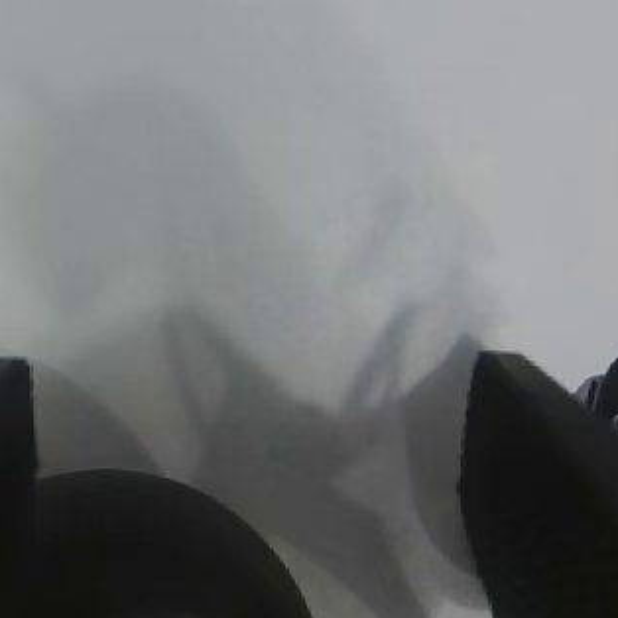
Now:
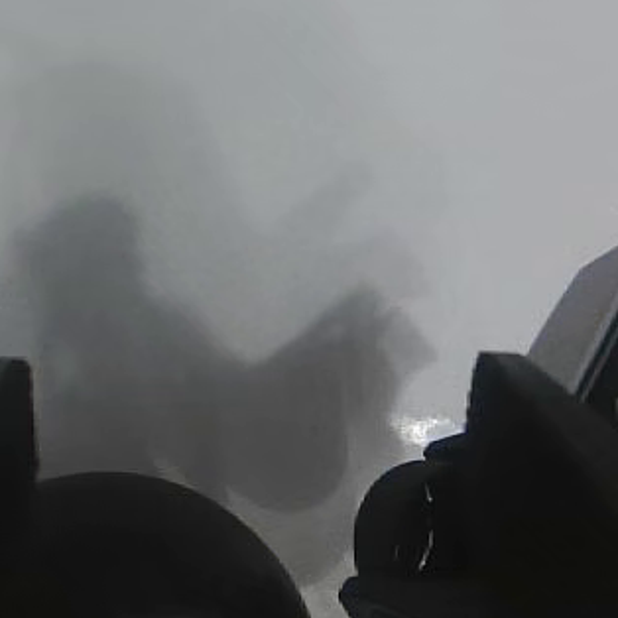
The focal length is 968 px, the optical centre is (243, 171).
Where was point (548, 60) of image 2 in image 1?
[552, 62]
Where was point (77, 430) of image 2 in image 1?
[78, 432]
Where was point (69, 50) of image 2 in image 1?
[72, 50]
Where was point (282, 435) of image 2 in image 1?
[284, 439]
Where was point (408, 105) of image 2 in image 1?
[412, 107]
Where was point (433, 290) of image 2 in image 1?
[437, 293]
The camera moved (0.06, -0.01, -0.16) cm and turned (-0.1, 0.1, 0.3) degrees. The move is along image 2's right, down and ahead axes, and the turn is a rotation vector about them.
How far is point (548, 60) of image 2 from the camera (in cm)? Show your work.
In image 1: (552, 62)
Lens distortion: small
Without the rotation = (552, 62) rotated by (0.1, -0.1, -0.3) degrees = (550, 59)
Parallax in x = 550 - 548 = 2 px, too small to triangulate
Estimated depth ≈ 43.5 cm
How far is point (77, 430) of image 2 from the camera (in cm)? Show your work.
In image 1: (78, 432)
Lens distortion: small
Without the rotation = (78, 432) rotated by (0.1, -0.1, -0.3) degrees = (78, 431)
Parallax in x = 78 - 77 = 1 px, too small to triangulate
Estimated depth ≈ 33.6 cm
